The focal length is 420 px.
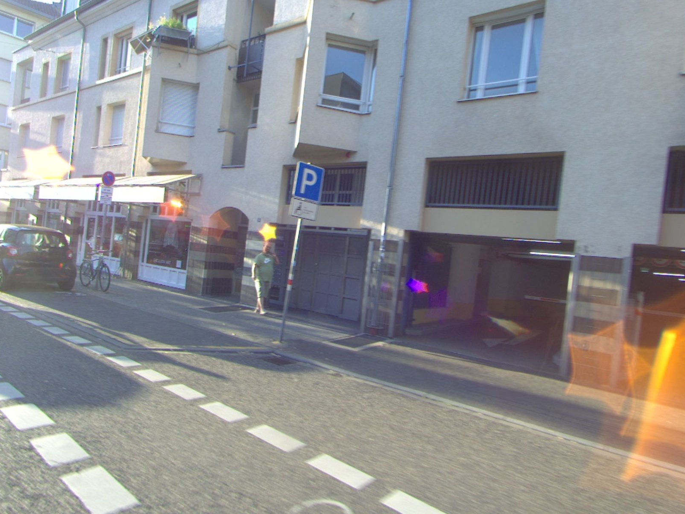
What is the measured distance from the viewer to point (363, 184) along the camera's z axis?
11455 millimetres

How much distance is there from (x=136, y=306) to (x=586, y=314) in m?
9.26

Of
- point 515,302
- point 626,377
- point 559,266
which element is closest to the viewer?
point 626,377

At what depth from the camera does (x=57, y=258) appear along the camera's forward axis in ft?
33.6

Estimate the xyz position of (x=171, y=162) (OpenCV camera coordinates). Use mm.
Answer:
(-5608, -2979, 13698)

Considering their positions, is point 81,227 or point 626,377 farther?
point 81,227

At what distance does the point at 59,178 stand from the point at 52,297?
39.8 feet

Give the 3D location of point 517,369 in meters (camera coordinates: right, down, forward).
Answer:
(3.08, 1.92, 7.56)

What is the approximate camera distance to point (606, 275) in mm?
7147

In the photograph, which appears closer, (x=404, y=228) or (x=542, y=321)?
(x=404, y=228)

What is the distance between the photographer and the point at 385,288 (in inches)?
365

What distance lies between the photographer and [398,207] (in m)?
9.29

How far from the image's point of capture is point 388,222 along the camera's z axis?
936 centimetres

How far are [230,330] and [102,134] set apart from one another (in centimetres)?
1281

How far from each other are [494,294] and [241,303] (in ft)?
33.6

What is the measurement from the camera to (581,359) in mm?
7263

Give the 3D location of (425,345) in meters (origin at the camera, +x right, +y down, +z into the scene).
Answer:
(1.70, 1.76, 8.78)

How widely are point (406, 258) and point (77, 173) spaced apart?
1563 centimetres

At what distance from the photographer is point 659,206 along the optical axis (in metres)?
6.87

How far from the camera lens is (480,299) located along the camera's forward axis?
1489 cm

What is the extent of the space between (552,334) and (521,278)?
16.3 ft

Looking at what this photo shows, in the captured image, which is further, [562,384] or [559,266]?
[559,266]

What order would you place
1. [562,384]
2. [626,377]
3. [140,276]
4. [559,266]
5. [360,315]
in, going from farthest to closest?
[559,266] → [140,276] → [360,315] → [626,377] → [562,384]
